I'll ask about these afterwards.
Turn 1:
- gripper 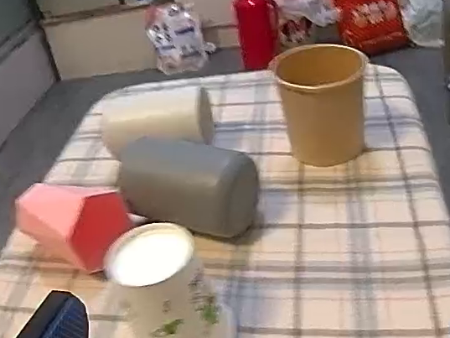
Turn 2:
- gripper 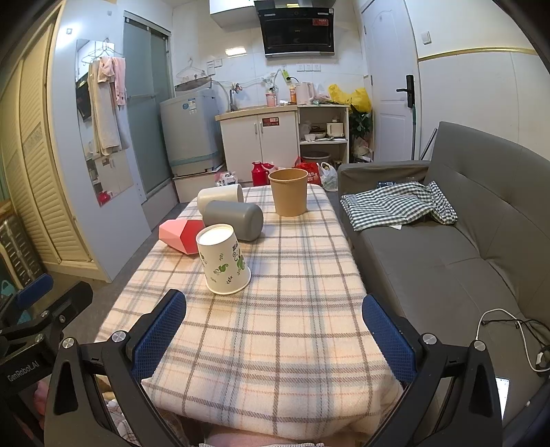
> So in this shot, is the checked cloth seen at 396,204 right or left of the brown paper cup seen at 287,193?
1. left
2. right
2
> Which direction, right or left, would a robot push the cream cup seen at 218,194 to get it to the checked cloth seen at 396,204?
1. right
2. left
1
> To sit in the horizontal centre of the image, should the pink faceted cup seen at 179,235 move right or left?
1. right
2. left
1
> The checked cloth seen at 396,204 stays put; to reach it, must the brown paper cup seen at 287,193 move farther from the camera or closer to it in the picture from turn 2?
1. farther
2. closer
1
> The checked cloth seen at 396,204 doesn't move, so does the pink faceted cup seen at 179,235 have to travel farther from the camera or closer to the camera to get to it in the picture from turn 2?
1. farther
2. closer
1
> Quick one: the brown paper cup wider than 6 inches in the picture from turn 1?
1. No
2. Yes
1
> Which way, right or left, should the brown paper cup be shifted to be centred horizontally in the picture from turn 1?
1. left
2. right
1
